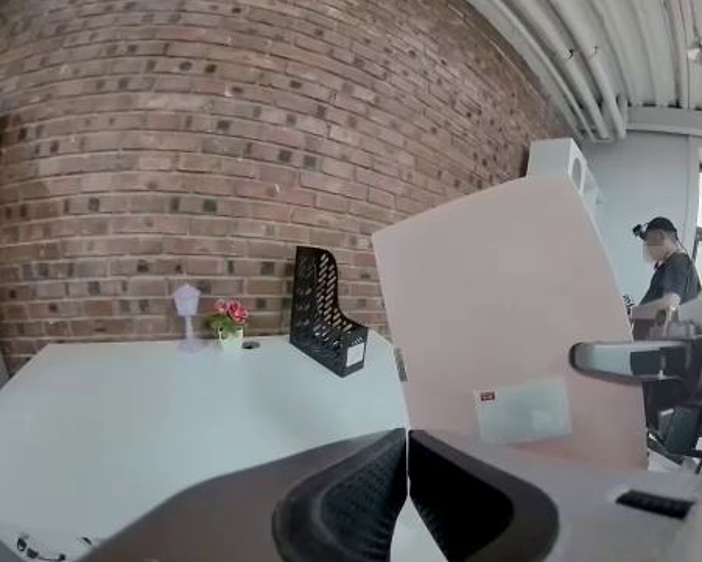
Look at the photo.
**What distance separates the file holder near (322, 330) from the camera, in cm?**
64.5 centimetres

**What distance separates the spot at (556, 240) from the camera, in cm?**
16.9 centimetres

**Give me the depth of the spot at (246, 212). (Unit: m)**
0.704 metres

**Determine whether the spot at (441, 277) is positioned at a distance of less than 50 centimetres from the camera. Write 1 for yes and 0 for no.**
1

